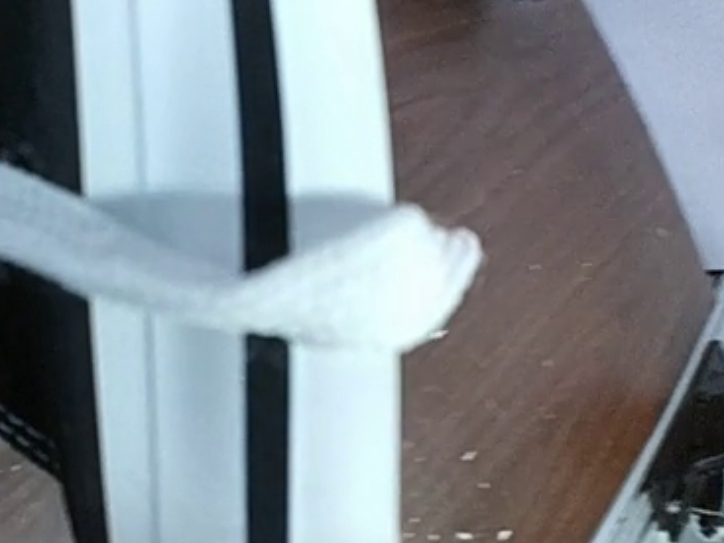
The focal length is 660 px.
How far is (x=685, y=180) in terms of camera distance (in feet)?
2.034

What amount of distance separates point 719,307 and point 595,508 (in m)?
0.308

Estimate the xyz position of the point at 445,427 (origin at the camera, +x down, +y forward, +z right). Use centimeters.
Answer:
(7.7, 32.3, 4.3)

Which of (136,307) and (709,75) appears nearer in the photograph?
(136,307)

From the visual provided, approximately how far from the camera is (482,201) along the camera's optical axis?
37.8 cm

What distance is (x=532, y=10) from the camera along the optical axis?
476mm

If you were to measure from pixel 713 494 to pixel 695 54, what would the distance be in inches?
15.56

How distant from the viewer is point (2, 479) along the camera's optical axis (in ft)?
0.623

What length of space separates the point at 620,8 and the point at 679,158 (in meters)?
0.157

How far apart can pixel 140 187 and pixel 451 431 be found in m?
0.300

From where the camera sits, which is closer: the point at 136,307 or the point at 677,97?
the point at 136,307

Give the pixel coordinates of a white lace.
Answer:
(144,258)

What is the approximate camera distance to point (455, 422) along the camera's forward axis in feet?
1.075

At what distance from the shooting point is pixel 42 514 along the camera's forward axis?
19.6cm

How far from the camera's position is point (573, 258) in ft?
1.414

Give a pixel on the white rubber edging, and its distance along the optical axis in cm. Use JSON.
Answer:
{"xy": [223, 203], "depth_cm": 4.4}

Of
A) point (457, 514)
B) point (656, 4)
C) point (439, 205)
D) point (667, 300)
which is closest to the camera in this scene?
point (457, 514)

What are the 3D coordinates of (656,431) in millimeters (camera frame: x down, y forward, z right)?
(119, 467, 228)

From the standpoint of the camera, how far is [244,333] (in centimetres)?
4.3
